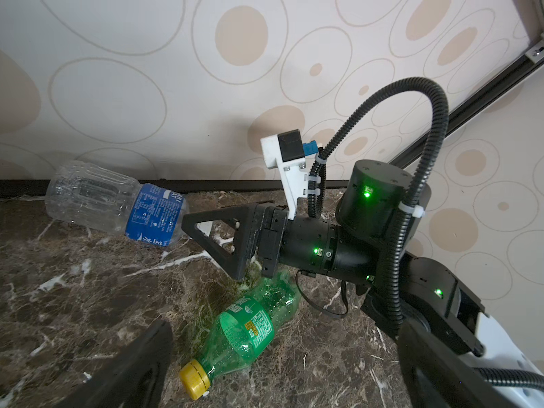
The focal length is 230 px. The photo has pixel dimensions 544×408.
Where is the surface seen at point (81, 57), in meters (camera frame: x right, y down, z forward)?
(-0.173, -0.124, 0.217)

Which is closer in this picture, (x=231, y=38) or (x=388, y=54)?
(x=231, y=38)

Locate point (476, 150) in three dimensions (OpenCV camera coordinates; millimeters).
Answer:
(476, -116, 505)

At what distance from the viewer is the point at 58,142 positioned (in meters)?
0.275

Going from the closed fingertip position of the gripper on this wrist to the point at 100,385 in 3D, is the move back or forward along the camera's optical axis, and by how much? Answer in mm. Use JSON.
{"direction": "back", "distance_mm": 29}

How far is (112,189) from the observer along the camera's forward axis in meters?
0.253

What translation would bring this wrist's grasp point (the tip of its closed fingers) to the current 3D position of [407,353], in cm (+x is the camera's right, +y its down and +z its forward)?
(4.8, 0.3, -0.9)

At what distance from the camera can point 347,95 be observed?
36.9cm

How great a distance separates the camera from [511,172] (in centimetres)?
46.0

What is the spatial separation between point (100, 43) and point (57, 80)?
0.056 meters

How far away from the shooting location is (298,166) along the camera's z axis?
0.813 ft

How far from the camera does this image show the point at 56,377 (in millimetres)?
210

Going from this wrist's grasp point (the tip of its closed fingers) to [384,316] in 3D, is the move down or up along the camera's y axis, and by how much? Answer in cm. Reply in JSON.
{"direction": "down", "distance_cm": 4.3}

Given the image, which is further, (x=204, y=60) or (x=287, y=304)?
(x=287, y=304)

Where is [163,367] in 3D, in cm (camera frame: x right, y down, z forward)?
(-4.2, 5.9, 9.1)

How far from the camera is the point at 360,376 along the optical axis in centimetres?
34.5

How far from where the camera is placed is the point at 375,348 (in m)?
0.383

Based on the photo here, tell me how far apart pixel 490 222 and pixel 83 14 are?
29.02 inches

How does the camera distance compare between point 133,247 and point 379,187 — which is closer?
point 379,187

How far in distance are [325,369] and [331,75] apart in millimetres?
396

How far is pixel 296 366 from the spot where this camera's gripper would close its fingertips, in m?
0.268

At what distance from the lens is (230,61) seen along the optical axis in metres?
0.263

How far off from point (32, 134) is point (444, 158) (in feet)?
2.484

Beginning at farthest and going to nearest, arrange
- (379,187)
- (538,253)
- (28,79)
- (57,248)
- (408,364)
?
(538,253), (57,248), (28,79), (379,187), (408,364)

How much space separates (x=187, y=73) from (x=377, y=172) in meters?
0.226

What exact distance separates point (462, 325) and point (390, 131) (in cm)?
42.7

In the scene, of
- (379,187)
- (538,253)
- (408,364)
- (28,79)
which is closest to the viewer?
(408,364)
